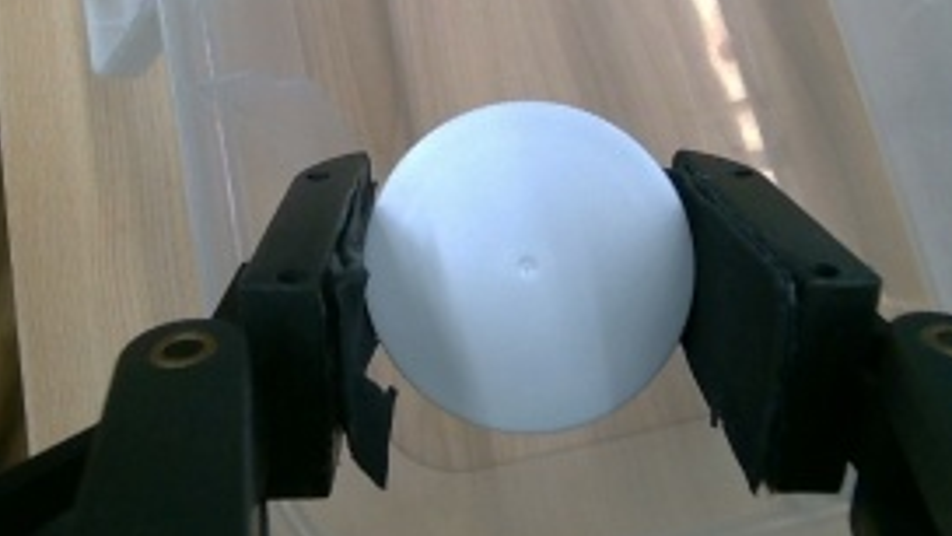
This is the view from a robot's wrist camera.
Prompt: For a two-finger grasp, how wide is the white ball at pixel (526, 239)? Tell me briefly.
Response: Around 3.5 centimetres, I'd say.

